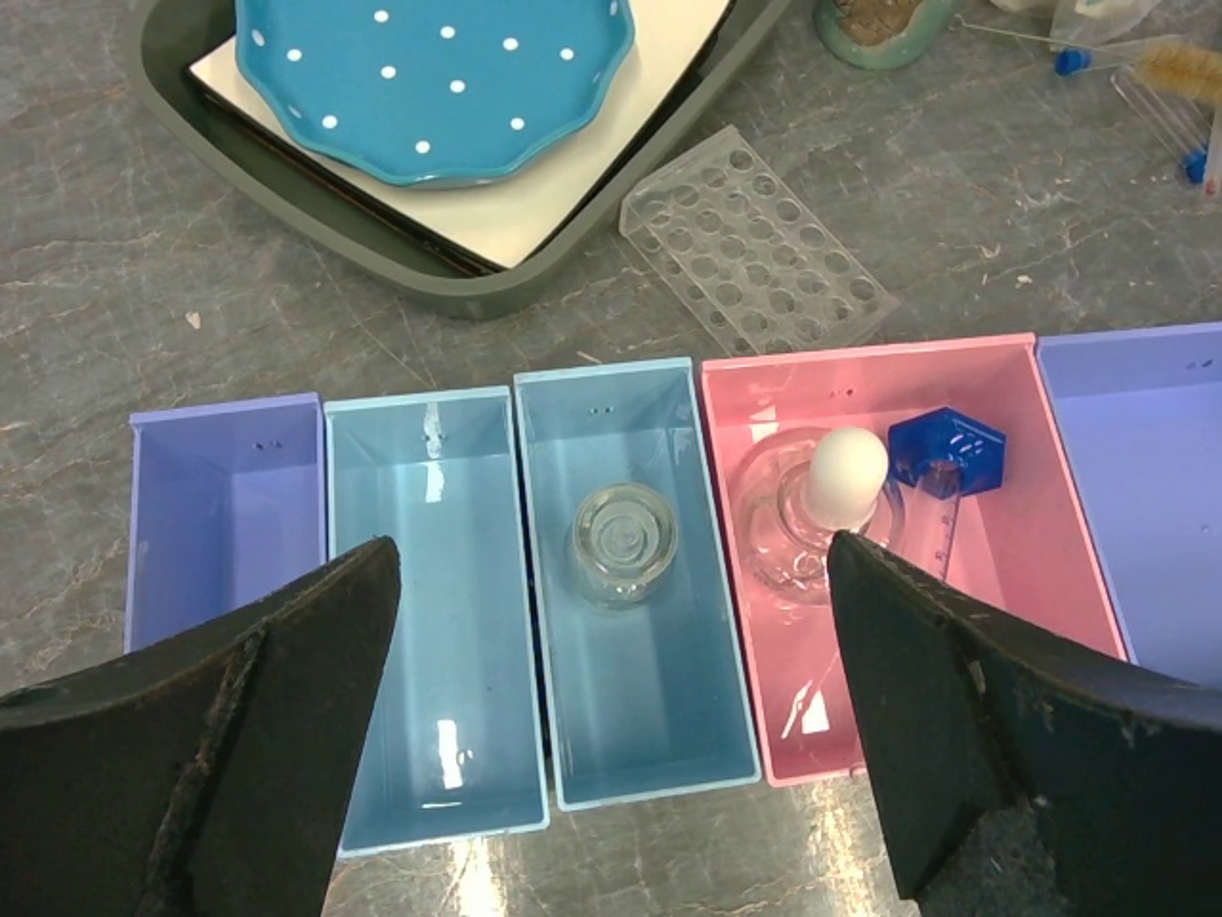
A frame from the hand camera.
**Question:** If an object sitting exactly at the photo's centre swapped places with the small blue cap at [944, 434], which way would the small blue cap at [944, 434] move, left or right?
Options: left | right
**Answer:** left

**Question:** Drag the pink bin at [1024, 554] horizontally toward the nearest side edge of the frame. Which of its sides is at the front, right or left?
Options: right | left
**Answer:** right

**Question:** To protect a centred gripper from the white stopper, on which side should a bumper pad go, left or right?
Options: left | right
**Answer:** right

